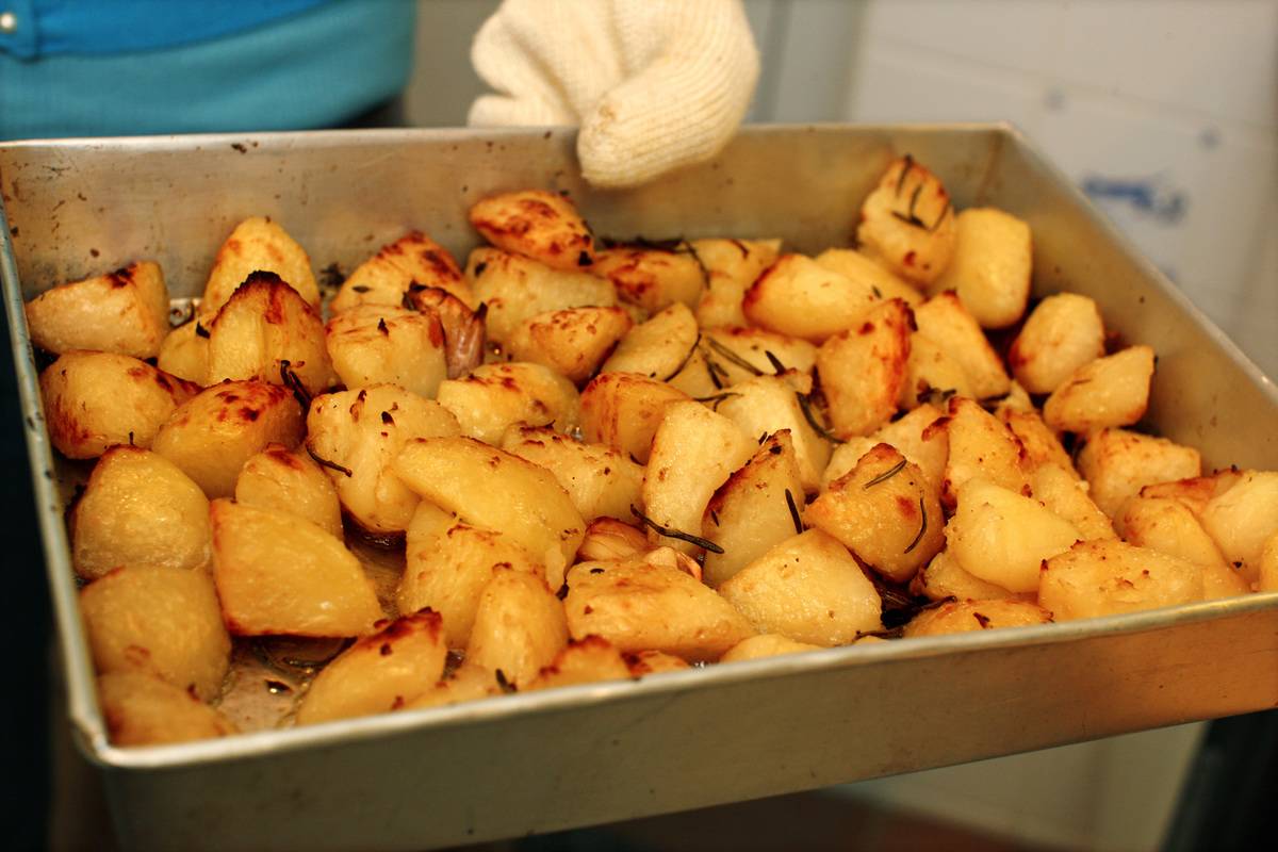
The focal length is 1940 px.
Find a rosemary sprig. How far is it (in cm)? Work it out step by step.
Pixel: (676, 533)
Opposite edges: (631, 512), (722, 552)
Apparent span = sqrt((722 - 631)^2 + (552 - 512)^2) = 99 px
True span: about 3.1 cm
Depth = focal length * true span / apparent span = 1940 * 3.1 / 99 = 60.7 cm
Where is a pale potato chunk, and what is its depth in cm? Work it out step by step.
Pixel: (497, 495)
Opposite edges: (405, 444), (580, 543)
Apparent span = sqrt((580 - 405)^2 + (543 - 444)^2) = 201 px
True span: about 6.1 cm
Depth = focal length * true span / apparent span = 1940 * 6.1 / 201 = 58.9 cm
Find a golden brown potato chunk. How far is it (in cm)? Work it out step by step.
Pixel: (651, 609)
Opposite edges: (568, 588), (753, 633)
Apparent span = sqrt((753 - 568)^2 + (633 - 588)^2) = 190 px
True span: about 5.6 cm
Depth = focal length * true span / apparent span = 1940 * 5.6 / 190 = 57.2 cm
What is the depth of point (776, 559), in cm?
59.4
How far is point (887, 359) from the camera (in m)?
0.676
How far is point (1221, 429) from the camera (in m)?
0.683
